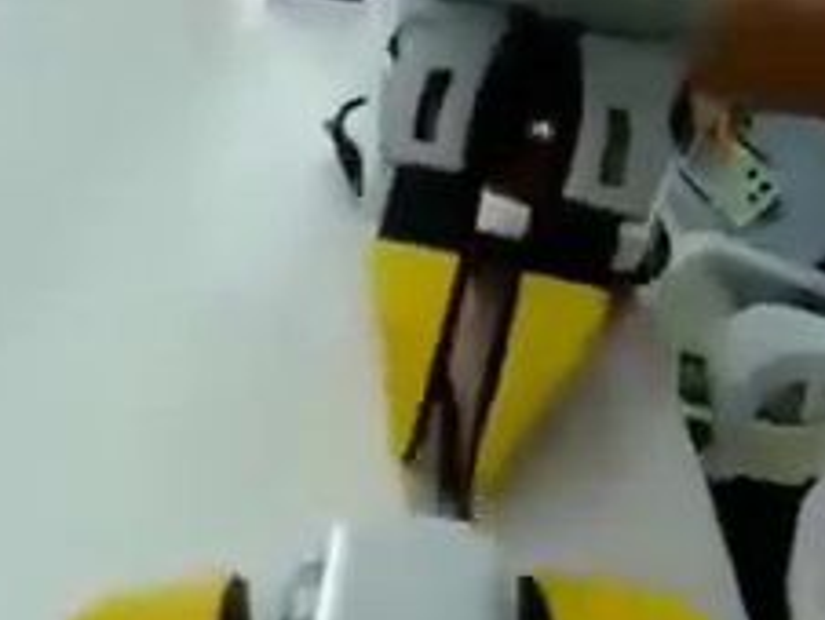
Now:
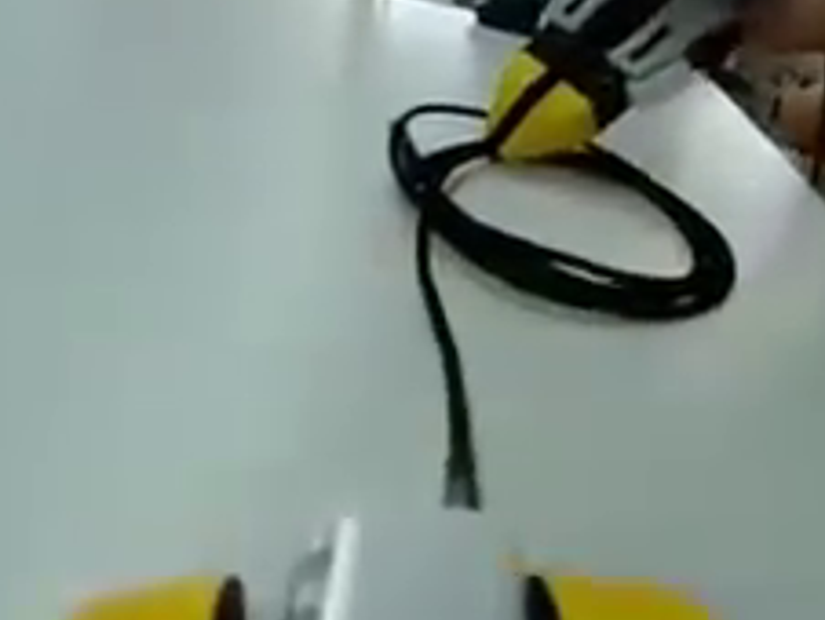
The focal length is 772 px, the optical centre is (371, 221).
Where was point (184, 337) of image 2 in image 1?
out of view
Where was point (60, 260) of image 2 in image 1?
out of view
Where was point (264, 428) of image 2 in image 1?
out of view
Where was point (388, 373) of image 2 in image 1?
out of view
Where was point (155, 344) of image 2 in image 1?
out of view
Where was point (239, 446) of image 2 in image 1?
out of view
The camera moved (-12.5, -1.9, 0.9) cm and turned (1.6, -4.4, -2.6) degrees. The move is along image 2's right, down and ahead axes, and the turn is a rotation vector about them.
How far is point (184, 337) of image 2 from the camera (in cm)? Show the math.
Match in image 1: out of view, so can't triangulate
Depth by eye: about 20.2 cm
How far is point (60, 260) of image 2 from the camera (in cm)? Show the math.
Match in image 1: out of view, so can't triangulate
Depth by eye: about 22.4 cm
